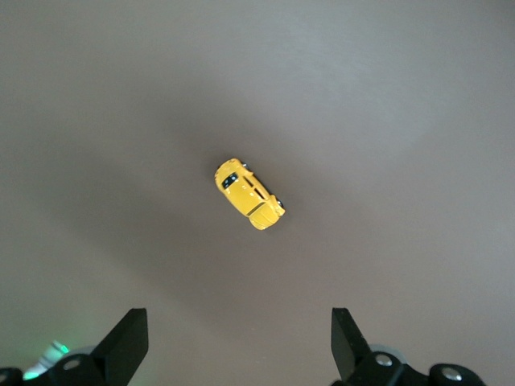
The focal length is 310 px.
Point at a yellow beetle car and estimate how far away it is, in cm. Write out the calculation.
Pixel: (238, 184)
Edges: (221, 165), (274, 222)
Size in pixels = √((274 - 221)² + (222 - 165)²) = 78 px
Physical size ≈ 10.5 cm
Distance = focal length · physical size / size in pixels = 310 · 10.5 / 78 = 41.7 cm
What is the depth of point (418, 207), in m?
0.423
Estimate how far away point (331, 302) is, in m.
0.480
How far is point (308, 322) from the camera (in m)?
0.494
